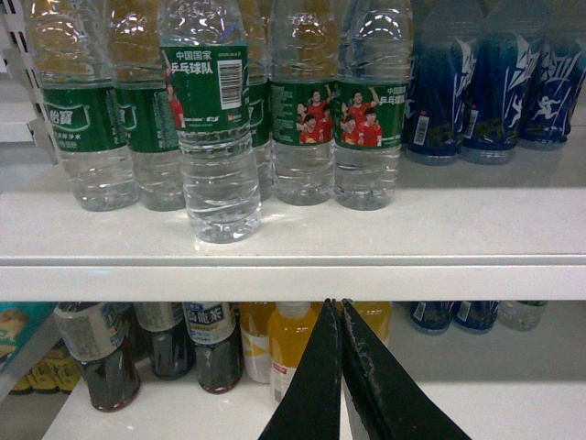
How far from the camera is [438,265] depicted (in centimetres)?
29.4

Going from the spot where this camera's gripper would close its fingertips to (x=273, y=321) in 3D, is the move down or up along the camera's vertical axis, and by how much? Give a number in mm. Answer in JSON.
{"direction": "down", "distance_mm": 88}

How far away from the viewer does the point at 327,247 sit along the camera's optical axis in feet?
0.99

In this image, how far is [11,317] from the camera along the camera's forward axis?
51.4cm

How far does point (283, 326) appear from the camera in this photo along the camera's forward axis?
426 mm

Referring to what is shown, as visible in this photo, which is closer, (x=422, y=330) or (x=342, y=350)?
(x=342, y=350)

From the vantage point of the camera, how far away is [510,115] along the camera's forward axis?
0.44 meters

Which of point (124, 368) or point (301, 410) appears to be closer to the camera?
point (301, 410)

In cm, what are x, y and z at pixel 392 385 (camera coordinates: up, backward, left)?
(-2.9, -6.8, -1.7)

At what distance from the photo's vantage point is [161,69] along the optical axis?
29.8 centimetres

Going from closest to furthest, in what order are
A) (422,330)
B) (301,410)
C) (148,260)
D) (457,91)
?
1. (301,410)
2. (148,260)
3. (457,91)
4. (422,330)

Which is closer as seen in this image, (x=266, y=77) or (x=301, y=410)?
(x=301, y=410)

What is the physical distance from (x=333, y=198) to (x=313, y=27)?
0.527 ft

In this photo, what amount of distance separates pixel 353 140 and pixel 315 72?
0.07 meters

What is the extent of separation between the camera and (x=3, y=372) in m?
0.46

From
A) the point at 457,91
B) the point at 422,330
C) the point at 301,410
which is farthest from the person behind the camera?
the point at 422,330

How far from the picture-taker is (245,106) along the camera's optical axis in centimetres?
27.0

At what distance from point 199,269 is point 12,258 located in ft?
0.50

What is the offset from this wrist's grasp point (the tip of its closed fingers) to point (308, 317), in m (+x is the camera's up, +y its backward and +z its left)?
(-0.081, -0.324, 0.000)

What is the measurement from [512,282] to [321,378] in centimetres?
27.6

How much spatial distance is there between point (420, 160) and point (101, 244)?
381 mm

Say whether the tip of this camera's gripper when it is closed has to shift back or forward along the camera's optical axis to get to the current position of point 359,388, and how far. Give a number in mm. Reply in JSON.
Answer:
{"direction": "back", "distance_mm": 28}

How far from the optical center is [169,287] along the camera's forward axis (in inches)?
11.37

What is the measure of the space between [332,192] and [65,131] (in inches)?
9.94

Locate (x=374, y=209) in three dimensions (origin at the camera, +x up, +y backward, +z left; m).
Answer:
(0.019, -0.360, -0.074)

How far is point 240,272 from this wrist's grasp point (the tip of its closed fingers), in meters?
0.19

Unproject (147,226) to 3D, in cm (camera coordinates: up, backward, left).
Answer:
(0.1, -33.4, 13.9)
